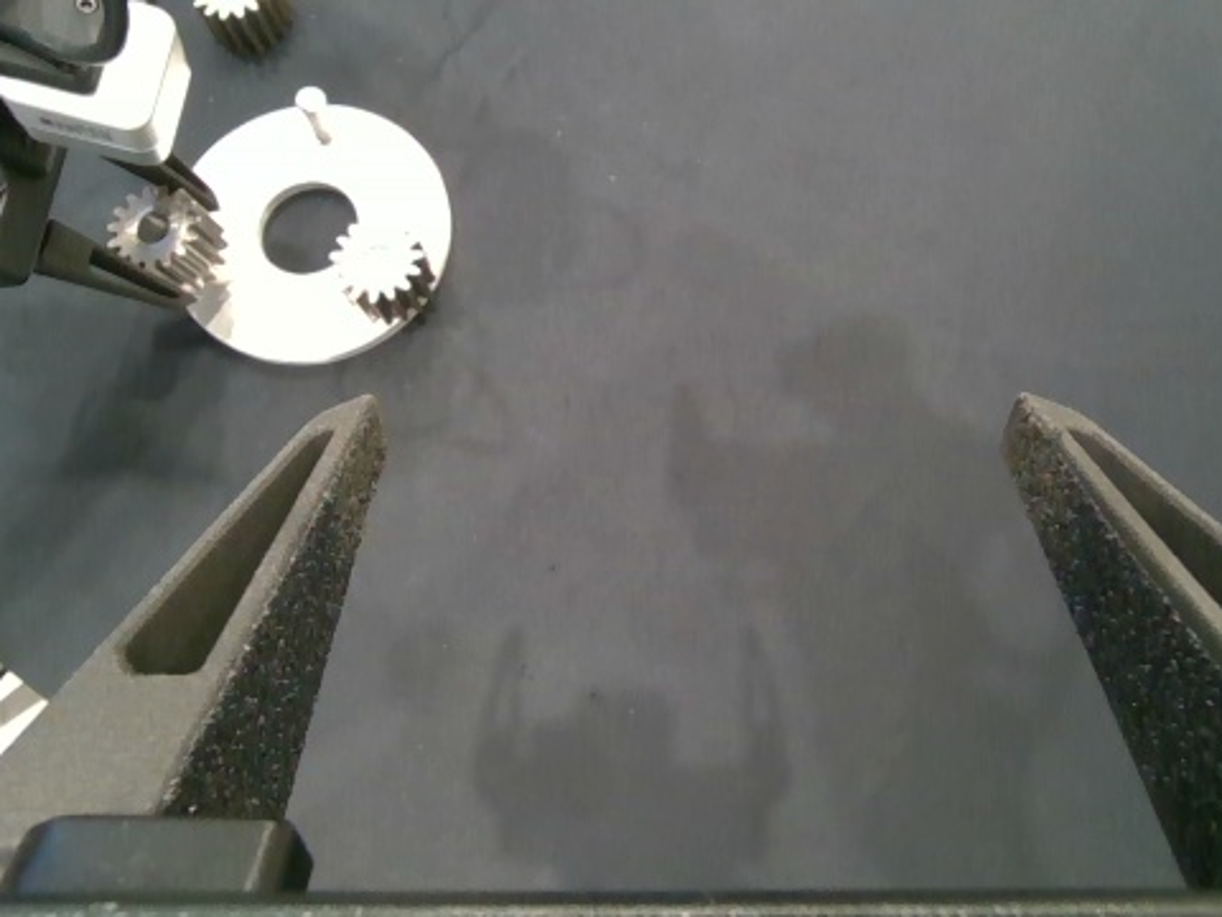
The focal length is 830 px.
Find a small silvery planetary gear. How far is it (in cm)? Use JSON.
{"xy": [161, 230], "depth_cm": 37.0}
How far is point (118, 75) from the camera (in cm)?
26.8
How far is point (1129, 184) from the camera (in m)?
0.41
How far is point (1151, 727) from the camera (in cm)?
8.9
